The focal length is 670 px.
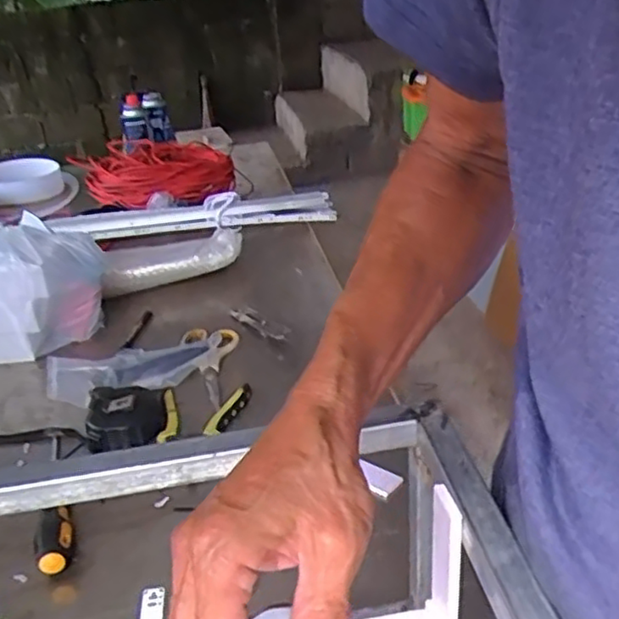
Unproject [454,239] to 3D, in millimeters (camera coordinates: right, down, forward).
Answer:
(86, -42, 399)

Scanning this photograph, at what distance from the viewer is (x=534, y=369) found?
0.301m

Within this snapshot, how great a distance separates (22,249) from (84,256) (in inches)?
3.74

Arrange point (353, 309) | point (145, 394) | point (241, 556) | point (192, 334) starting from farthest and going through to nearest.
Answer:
point (192, 334) → point (145, 394) → point (353, 309) → point (241, 556)

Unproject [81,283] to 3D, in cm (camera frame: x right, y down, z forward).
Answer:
(-31.7, -3.6, 93.1)

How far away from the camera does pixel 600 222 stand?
21.6 cm

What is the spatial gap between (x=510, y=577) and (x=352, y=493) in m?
0.092

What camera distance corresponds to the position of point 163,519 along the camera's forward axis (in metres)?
0.621

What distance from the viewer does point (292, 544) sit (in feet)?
0.907

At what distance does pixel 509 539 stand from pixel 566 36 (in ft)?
0.748

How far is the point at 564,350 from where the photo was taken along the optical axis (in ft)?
0.853

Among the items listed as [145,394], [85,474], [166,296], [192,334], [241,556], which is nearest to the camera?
[241,556]

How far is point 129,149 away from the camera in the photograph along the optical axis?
137.9 centimetres

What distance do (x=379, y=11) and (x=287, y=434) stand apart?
225 mm

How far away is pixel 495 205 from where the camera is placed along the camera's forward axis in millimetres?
425

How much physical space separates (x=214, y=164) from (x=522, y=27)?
119.5 cm

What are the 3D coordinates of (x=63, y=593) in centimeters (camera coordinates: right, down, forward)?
(-21.2, 24.4, 57.5)

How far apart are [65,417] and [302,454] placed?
1.897 ft

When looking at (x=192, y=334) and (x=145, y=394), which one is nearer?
(x=145, y=394)

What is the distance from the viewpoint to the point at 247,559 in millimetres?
262

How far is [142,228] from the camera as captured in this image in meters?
1.229

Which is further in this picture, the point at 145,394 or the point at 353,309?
the point at 145,394

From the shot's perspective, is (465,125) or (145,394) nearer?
(465,125)
